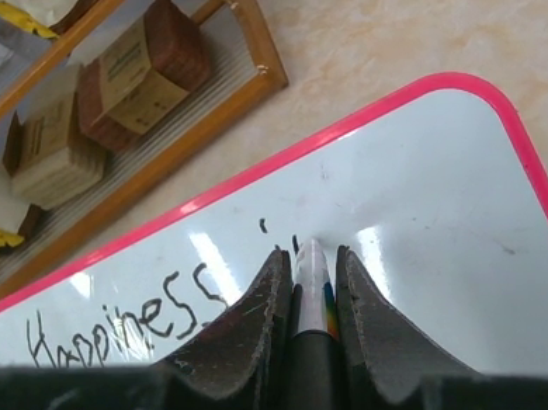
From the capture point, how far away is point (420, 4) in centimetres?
46.0

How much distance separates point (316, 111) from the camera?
49.1 cm

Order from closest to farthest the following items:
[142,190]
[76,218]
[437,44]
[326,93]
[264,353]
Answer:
[264,353]
[437,44]
[326,93]
[142,190]
[76,218]

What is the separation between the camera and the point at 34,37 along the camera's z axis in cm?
55.1

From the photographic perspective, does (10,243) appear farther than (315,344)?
Yes

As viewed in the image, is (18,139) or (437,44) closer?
(437,44)

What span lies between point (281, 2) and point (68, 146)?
0.908 feet

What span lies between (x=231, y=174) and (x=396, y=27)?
20.4cm

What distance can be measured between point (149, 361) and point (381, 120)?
0.17 metres

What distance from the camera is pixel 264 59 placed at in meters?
0.51

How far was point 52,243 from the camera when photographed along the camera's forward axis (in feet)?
2.12

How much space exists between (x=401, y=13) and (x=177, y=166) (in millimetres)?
273

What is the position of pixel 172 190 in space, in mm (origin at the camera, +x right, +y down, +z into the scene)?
(-104, -16, 582)

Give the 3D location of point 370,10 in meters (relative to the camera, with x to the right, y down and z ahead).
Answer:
(0.089, -0.180, 0.497)

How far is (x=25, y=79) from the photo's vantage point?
50.8cm

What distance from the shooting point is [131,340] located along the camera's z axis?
27.9 cm

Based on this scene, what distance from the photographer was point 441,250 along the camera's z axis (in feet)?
0.64

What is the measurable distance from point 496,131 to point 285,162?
0.08 metres

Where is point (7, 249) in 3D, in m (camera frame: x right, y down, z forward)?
(-0.318, 0.053, 0.696)

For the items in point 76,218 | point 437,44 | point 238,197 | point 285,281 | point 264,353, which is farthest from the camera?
point 76,218

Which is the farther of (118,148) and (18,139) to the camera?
(18,139)

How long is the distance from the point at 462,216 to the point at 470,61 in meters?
0.26

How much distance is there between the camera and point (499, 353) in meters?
0.19
